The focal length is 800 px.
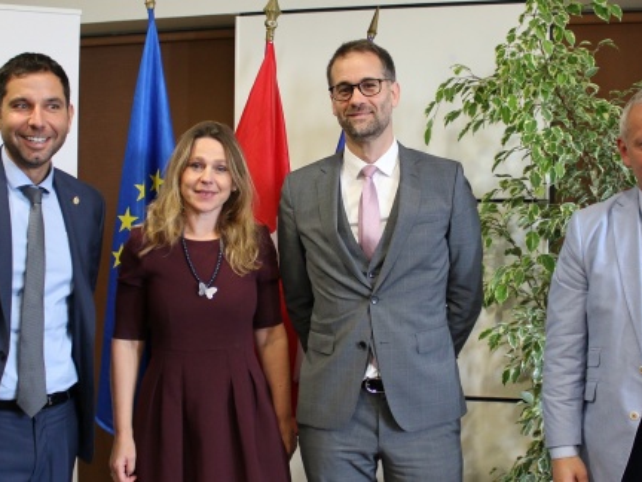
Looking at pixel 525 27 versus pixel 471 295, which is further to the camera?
pixel 525 27

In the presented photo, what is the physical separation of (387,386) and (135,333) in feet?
2.28

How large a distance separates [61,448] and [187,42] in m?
2.27

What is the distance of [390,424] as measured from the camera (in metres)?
2.05

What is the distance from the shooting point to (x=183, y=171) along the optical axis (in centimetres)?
220

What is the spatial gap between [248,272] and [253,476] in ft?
1.74

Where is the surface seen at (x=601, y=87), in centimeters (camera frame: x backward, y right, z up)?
(-340, 120, 66)

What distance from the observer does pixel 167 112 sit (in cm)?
304

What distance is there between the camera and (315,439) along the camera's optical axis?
6.86 ft

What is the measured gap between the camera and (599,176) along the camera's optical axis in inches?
108

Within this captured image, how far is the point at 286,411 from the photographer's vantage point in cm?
225

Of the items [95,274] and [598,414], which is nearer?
[598,414]

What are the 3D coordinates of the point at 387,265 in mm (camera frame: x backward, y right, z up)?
(-2037, 169, -63)

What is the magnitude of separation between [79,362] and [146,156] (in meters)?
1.06

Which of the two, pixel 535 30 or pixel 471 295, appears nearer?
pixel 471 295

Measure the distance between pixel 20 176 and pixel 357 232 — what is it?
88 cm

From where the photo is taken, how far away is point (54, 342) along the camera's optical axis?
2035 millimetres

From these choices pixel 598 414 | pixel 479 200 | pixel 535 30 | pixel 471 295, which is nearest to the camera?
pixel 598 414

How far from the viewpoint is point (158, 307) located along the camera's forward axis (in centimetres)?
212

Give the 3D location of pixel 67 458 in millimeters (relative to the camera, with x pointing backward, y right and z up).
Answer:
(-2080, -654, -562)

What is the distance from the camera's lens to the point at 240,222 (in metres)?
2.22

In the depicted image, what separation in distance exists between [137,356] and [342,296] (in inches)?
23.6

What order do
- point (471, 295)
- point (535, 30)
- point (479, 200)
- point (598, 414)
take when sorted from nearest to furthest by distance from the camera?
point (598, 414) → point (471, 295) → point (535, 30) → point (479, 200)
